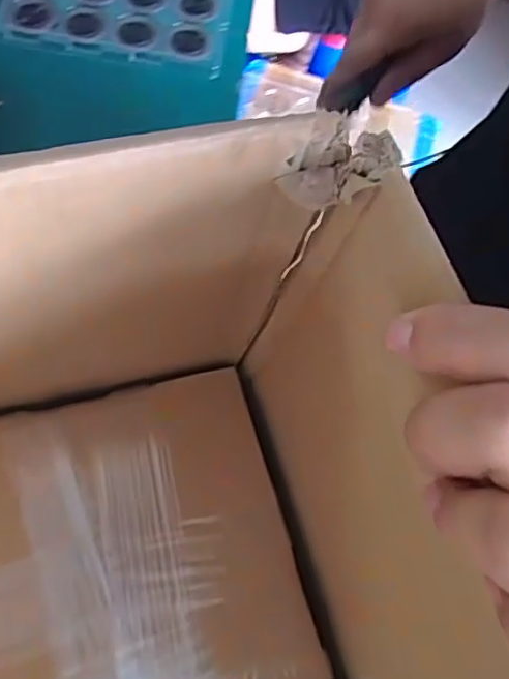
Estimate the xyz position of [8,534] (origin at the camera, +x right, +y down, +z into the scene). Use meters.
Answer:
(-0.136, 0.103, 0.332)

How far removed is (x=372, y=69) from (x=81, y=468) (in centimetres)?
33.9

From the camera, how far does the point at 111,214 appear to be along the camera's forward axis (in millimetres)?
199

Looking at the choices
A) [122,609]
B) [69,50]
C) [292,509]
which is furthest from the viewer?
[69,50]

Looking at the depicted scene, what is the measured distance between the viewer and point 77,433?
1.160ft

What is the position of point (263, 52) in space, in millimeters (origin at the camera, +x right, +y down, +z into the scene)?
(13, -624, 1255)

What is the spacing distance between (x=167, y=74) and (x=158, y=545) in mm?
577

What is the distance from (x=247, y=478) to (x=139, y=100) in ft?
1.72

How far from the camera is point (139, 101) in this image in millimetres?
710

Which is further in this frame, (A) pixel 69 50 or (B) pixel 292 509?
(A) pixel 69 50

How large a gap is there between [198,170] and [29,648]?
0.26 metres

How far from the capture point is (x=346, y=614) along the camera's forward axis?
0.34 meters

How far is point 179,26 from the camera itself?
0.73 m

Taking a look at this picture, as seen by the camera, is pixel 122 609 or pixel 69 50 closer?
pixel 122 609

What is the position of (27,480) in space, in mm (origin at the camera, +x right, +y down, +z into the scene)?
(-130, 77, 341)

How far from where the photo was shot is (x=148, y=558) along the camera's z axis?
0.34 m

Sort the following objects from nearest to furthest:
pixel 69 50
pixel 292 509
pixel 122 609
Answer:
1. pixel 122 609
2. pixel 292 509
3. pixel 69 50

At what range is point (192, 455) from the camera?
0.36m

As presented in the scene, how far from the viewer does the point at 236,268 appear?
0.867 feet

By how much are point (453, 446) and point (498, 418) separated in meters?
0.01

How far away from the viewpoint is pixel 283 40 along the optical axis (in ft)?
4.12
